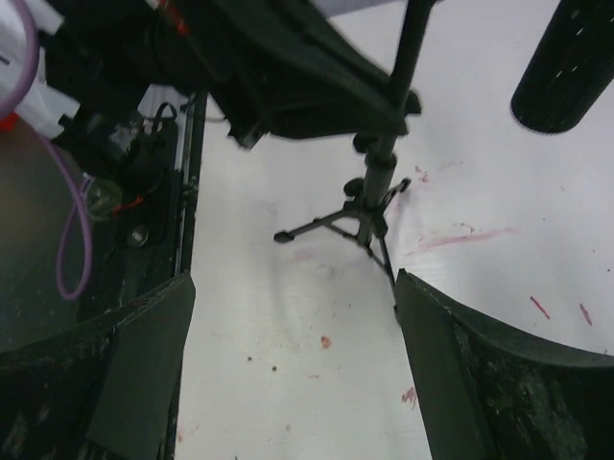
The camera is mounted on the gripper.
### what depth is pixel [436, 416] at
about 4.1 inches

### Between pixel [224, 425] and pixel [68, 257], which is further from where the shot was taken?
pixel [68, 257]

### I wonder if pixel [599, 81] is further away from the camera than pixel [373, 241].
no

